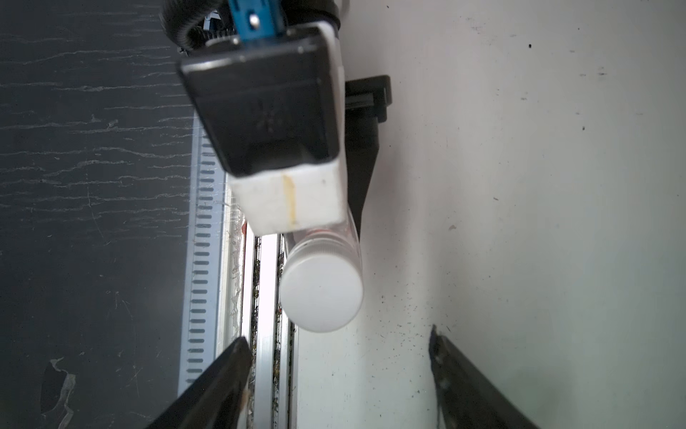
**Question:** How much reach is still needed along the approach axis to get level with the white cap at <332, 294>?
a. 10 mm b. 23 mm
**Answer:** b

